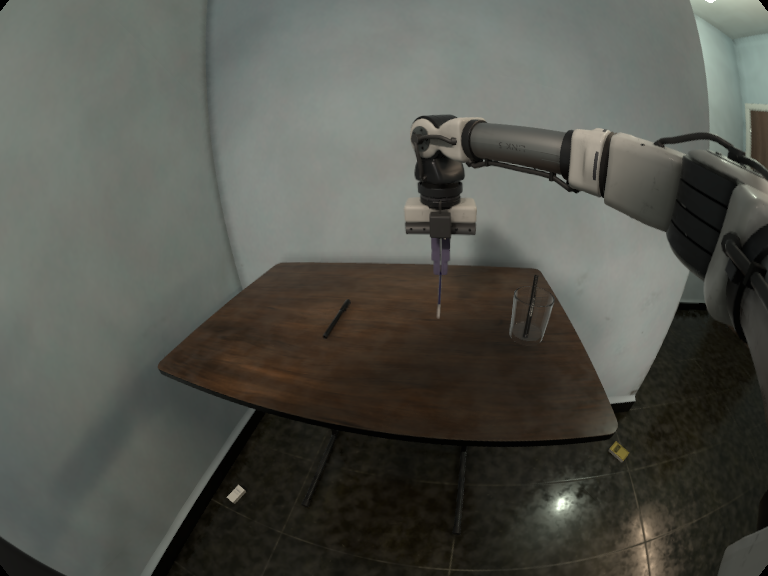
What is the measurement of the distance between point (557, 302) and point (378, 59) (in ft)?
2.710

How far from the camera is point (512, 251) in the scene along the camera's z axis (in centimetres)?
81.9

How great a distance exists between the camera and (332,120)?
2.469 feet

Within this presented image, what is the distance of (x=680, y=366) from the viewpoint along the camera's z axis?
1.093 m

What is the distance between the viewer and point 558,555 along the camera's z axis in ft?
1.729

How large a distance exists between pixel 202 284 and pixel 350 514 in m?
1.008

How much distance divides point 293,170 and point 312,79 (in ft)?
1.016

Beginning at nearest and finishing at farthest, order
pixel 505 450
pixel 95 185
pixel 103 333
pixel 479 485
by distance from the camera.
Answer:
pixel 95 185
pixel 103 333
pixel 479 485
pixel 505 450

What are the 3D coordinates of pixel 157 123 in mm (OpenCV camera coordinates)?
(-723, -525, 597)

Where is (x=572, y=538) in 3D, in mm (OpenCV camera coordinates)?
(667, 887, 566)

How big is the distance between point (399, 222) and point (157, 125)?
34.37 inches

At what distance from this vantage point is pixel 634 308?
30.75 inches

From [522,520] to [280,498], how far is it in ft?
3.008

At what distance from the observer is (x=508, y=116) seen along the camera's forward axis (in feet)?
2.104

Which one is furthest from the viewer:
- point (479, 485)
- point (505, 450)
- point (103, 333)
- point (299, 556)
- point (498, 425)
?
point (505, 450)

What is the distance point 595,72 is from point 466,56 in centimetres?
39.8

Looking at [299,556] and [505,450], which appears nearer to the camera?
[299,556]

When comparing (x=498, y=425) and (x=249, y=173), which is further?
(x=249, y=173)

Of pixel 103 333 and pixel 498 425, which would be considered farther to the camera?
pixel 103 333

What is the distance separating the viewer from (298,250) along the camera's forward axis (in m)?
0.987

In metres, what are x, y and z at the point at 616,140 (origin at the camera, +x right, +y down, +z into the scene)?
(0.189, -0.120, 0.155)

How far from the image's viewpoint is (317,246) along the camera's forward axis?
3.160 ft

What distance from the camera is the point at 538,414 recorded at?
0.351 meters
